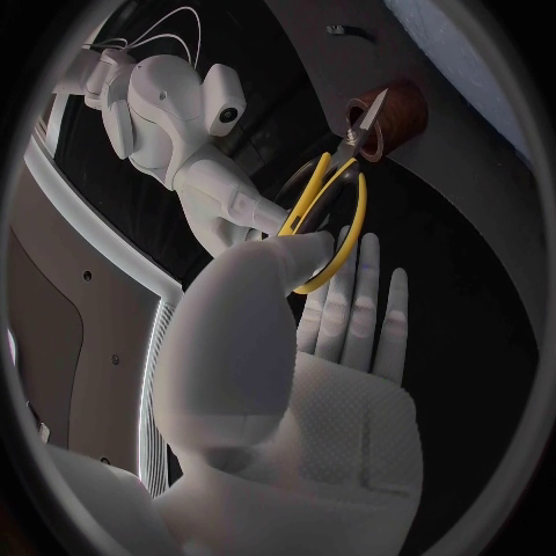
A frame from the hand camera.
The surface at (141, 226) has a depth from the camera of 100.2 cm.
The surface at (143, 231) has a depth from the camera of 103.0 cm.
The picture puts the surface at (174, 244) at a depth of 118.9 cm.
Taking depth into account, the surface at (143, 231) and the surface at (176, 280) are 54.6 cm apart.
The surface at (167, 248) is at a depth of 119.4 cm.
